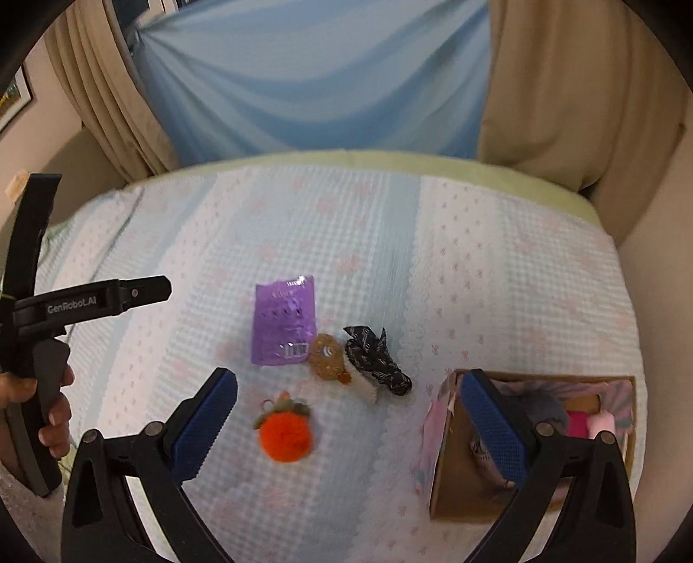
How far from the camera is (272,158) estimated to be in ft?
2.13

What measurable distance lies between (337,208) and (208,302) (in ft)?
1.00

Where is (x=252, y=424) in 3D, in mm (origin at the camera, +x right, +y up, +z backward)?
(-134, -190, -329)

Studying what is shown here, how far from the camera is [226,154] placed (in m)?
0.90

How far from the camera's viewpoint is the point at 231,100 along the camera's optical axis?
68.5cm

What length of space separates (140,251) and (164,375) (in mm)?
385

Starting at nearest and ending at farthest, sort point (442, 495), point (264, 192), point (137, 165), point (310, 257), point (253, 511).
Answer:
1. point (442, 495)
2. point (253, 511)
3. point (310, 257)
4. point (264, 192)
5. point (137, 165)

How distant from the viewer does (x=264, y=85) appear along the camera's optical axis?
25.04 inches

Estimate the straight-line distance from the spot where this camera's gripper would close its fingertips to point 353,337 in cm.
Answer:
23.0

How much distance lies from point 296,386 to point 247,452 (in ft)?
0.41

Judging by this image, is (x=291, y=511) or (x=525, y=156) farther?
(x=525, y=156)

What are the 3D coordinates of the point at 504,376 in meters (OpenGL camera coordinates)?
(0.170, -0.093, -0.242)

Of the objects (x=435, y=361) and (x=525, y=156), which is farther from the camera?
(x=525, y=156)

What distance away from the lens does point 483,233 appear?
1.446 ft

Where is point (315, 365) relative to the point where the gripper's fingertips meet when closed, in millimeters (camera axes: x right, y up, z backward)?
(-43, -64, -223)

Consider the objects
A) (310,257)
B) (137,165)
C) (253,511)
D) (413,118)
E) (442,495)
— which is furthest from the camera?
(137,165)

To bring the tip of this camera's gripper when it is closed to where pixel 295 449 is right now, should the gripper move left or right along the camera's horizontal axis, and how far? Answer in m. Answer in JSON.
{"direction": "left", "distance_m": 0.064}

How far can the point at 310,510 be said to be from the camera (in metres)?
0.26

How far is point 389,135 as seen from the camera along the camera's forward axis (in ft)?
2.41

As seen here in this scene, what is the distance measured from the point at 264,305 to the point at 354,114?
2.140ft

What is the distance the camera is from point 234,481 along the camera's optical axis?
0.934 ft

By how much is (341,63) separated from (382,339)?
0.74 metres

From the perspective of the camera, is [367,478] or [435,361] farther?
[435,361]

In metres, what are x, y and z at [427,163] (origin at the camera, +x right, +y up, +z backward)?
(0.191, 0.302, -0.562)

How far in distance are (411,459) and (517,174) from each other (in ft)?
2.18

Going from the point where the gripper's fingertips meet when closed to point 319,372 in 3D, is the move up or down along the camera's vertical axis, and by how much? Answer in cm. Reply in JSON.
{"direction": "down", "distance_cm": 7.3}

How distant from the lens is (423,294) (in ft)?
1.31
